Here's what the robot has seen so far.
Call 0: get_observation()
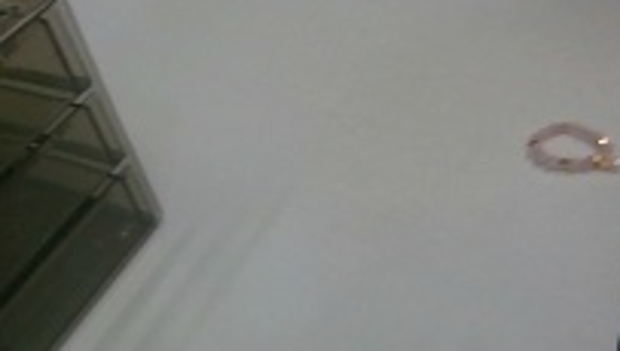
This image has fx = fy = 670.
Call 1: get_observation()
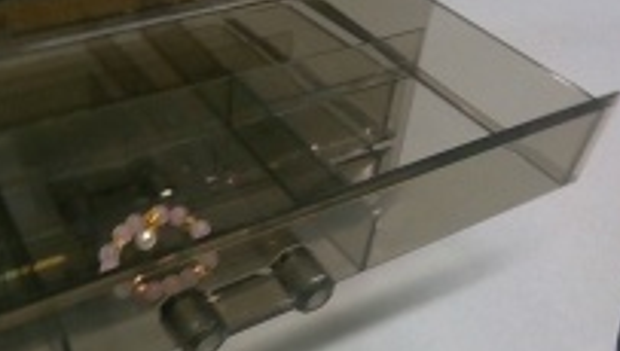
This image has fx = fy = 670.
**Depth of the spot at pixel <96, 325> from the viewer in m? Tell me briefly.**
Roughly 0.119m from the viewpoint.

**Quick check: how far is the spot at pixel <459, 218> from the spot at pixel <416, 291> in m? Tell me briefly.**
Around 0.085m, point to point.

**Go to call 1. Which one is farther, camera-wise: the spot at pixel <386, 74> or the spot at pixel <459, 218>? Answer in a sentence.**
The spot at pixel <386, 74> is further.

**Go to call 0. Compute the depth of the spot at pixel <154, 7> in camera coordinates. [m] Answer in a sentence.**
That's 0.391m.

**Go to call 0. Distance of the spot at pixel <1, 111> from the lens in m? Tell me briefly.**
Somewhere near 0.192m.

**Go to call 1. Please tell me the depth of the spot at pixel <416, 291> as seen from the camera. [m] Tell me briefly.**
Approximately 0.253m.

